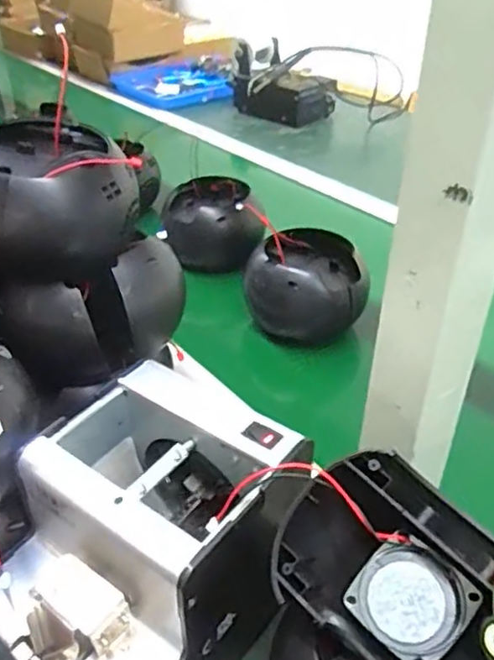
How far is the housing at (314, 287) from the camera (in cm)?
69.8
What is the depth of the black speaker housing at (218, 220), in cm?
83.6
